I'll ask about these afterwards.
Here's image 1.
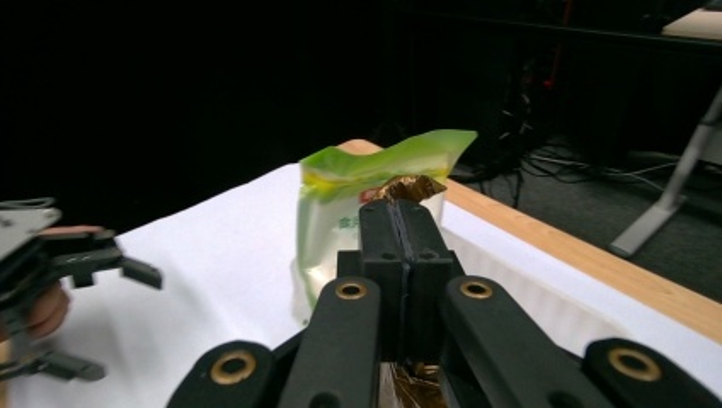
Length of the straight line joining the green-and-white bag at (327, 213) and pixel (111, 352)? 265 mm
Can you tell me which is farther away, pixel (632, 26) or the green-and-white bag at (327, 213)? pixel (632, 26)
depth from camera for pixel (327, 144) 1503 mm
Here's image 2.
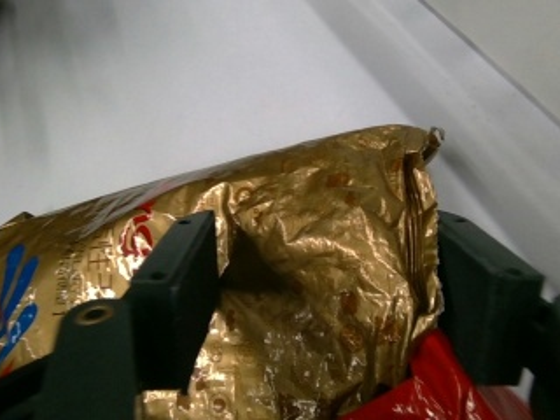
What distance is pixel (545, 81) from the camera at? 104 mm
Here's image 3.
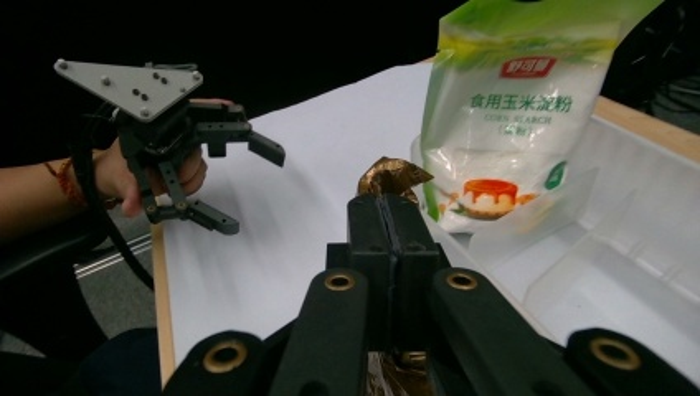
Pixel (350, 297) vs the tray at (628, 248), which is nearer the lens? pixel (350, 297)
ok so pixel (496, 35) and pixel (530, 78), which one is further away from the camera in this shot pixel (530, 78)
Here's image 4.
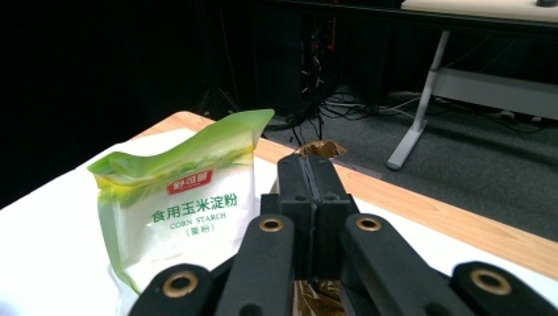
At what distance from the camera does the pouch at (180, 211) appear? 242 mm
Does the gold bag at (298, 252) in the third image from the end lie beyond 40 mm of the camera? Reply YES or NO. YES
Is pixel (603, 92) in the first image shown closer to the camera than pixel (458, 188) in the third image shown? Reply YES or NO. NO
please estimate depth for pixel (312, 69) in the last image 1761 mm
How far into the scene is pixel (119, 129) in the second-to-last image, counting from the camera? 296 mm
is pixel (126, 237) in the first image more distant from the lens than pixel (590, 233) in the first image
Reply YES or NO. NO
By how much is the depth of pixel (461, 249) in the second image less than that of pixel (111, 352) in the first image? 286 mm
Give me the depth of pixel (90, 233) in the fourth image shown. 368 mm
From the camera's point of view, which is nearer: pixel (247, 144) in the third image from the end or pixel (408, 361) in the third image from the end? pixel (408, 361) in the third image from the end
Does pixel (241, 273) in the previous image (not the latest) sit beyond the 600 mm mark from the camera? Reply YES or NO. NO
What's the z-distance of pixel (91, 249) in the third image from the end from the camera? 120 mm
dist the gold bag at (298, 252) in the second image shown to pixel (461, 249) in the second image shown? 35 mm
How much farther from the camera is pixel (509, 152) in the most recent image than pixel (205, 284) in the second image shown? 1417 mm
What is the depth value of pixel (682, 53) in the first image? 812 mm
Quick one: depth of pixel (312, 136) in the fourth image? 1674 mm
